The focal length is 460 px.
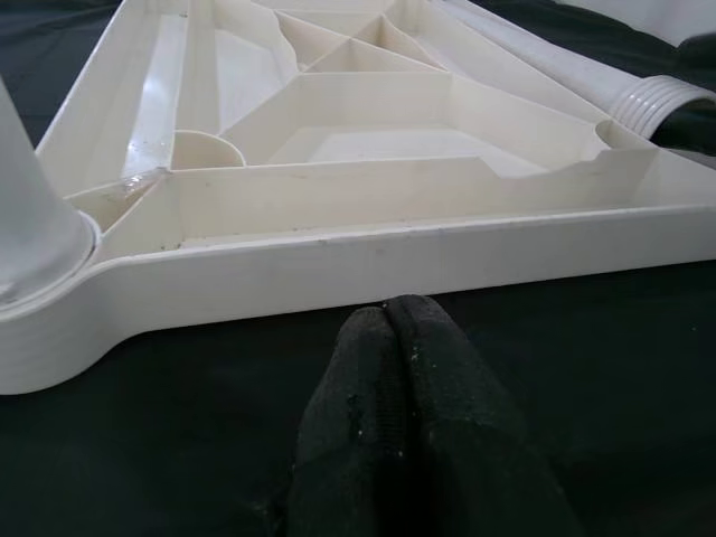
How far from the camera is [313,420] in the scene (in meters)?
0.065

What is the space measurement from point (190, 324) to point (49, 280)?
0.050 meters

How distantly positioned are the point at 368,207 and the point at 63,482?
0.527 ft

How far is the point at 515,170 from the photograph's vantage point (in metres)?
0.301

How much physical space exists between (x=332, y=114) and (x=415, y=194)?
128 mm

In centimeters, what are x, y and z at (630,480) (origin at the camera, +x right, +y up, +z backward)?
(8.9, -7.0, -14.7)

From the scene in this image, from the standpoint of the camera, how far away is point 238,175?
205 millimetres

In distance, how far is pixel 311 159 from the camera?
290 millimetres

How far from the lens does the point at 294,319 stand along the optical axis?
18.1cm

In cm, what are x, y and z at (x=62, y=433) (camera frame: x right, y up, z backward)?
(-9.3, -5.2, -14.2)

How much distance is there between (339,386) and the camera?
68 millimetres

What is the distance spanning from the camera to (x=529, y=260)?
0.653 feet

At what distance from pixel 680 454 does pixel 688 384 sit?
3.3 centimetres

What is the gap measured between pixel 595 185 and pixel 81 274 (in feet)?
0.837

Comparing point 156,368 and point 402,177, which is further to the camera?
point 402,177

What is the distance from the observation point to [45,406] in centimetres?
14.8

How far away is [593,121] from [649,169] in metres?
0.054

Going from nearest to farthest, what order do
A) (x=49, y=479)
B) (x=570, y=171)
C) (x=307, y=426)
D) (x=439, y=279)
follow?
(x=307, y=426), (x=49, y=479), (x=439, y=279), (x=570, y=171)

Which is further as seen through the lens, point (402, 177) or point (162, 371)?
point (402, 177)

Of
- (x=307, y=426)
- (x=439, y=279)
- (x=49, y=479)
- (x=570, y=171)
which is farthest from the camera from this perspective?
(x=570, y=171)

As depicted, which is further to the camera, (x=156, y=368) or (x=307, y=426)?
(x=156, y=368)

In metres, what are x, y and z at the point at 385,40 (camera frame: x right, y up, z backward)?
(0.026, 0.220, -0.443)

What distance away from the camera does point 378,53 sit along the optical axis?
36.7 centimetres
